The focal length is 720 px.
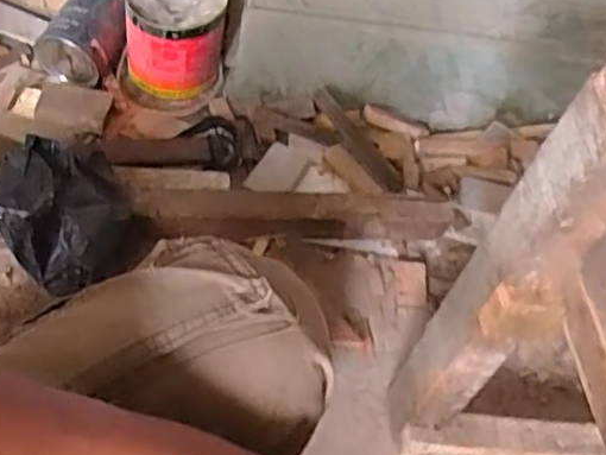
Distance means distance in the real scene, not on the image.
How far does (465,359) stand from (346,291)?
0.962 feet

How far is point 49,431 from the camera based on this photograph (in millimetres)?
279

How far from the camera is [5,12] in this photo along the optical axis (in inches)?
43.21

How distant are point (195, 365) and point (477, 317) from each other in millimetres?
359

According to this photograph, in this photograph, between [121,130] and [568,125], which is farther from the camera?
[121,130]

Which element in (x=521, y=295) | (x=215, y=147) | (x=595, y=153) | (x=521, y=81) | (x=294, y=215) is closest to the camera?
(x=595, y=153)

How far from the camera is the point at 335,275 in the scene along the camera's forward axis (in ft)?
3.246

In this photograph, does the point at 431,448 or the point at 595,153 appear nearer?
the point at 595,153

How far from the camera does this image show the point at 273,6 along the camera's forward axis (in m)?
1.062

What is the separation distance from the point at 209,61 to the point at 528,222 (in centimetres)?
61.4

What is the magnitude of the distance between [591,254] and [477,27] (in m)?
0.625

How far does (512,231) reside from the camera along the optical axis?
598mm

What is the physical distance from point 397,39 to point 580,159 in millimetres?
649

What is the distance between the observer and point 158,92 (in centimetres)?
109.1

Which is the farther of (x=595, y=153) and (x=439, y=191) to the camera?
(x=439, y=191)

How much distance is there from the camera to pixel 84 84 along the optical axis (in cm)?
106.4

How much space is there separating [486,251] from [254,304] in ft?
1.054

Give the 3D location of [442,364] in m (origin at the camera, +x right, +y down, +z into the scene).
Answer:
(0.125, 0.122, 0.716)

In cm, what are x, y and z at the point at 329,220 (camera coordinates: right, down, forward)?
(3.2, -1.2, 94.7)

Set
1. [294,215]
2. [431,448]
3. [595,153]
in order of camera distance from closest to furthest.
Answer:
1. [595,153]
2. [431,448]
3. [294,215]

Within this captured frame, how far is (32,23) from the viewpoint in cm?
111.3

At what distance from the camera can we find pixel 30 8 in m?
1.105

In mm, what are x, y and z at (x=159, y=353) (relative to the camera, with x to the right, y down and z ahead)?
(-71, 61, 360)
